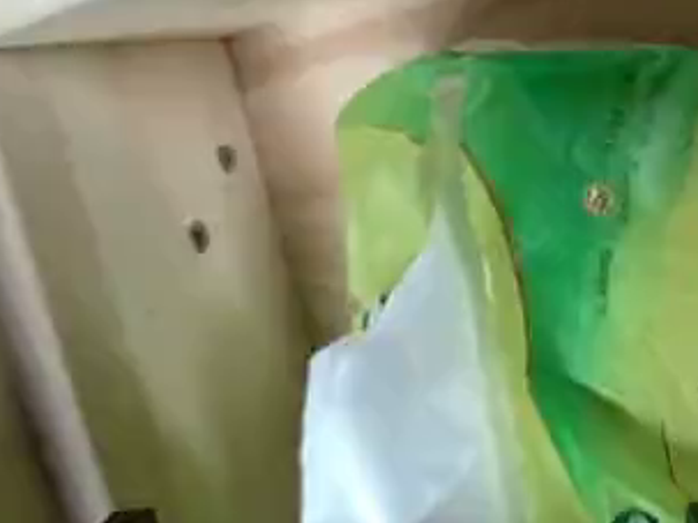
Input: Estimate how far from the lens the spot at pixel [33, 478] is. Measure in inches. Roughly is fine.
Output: Depth: 8 in.
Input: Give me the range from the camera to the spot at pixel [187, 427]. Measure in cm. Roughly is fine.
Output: About 22 cm from the camera.
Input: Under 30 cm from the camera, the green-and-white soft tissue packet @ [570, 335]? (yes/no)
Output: yes
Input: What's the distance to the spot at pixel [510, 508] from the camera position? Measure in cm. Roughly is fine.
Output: Around 16 cm.
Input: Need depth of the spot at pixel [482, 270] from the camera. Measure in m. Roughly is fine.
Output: The spot at pixel [482, 270] sits about 0.16 m away.
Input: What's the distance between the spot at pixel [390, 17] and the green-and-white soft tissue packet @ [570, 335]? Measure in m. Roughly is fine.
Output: Around 0.11 m, point to point.
